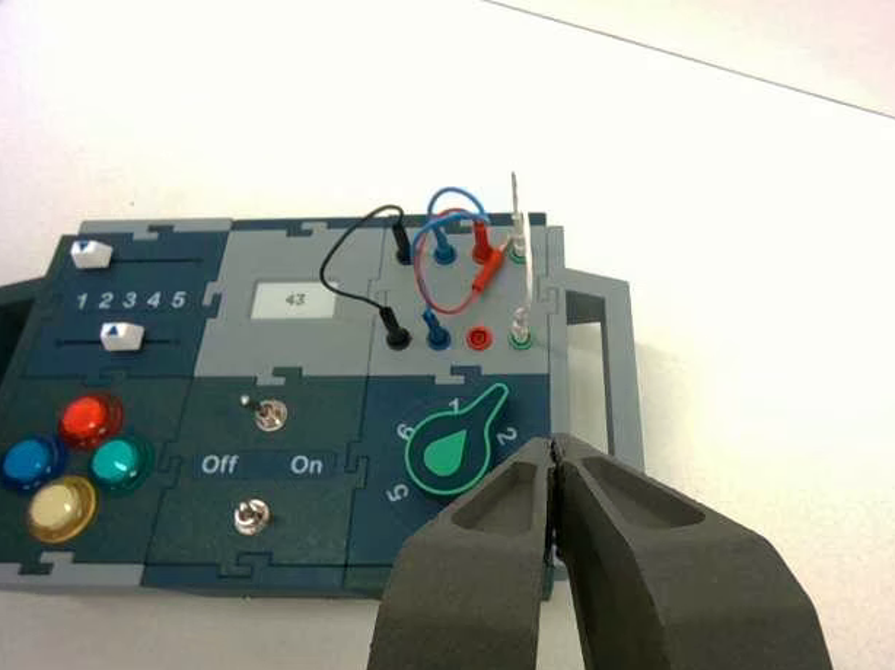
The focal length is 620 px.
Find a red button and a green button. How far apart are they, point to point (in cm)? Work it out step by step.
Red button: at (92, 421), depth ~ 32.6 cm
Green button: at (117, 458), depth ~ 31.7 cm
Difference across the image ~ 2.6 cm
Depth difference = 32.6 - 31.7 = 0.9 cm
Distance = sqrt(difference across the image**2 + depth difference**2) = sqrt(2.6**2 + 0.9**2) = 2.8 cm
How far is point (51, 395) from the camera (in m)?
0.343
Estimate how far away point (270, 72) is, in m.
0.573
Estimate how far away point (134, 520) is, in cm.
31.1
